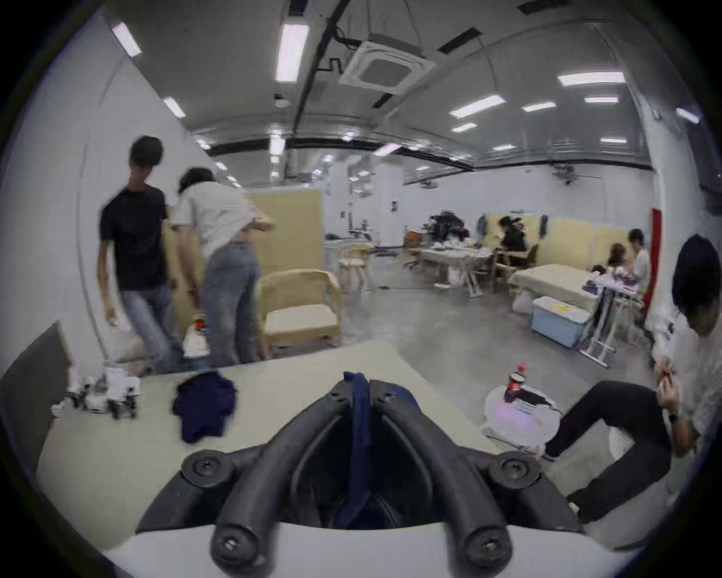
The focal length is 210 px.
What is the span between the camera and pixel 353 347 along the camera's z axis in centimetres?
103.2

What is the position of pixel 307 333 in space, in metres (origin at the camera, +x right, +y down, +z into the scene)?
(-0.342, 0.276, 1.308)

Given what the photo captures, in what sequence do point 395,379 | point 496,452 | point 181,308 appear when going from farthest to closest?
point 181,308 > point 395,379 > point 496,452

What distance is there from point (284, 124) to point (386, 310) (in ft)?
19.576

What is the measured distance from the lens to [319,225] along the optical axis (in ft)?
5.858

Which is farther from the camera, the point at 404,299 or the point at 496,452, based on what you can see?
the point at 404,299

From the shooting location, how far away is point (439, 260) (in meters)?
3.811

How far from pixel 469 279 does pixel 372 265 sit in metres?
2.541

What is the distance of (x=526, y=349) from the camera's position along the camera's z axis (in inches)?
61.76

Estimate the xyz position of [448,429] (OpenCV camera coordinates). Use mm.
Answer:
(268, 431, 532)

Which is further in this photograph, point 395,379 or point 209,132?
point 209,132

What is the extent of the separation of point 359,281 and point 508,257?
2.595m

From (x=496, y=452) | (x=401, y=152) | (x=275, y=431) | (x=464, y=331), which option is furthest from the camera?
(x=401, y=152)

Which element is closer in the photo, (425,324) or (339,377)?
(339,377)

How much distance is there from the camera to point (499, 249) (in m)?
2.908

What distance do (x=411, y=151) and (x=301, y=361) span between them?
7929 millimetres

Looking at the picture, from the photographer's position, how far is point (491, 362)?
1.501 meters

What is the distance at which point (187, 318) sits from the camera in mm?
1509

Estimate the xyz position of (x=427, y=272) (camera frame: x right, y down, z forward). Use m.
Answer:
(1.404, -0.374, 4.349)

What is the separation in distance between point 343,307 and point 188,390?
2298 millimetres

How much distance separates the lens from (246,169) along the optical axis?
16.973ft

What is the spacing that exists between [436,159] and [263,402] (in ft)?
28.791

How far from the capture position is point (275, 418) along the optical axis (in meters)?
0.592
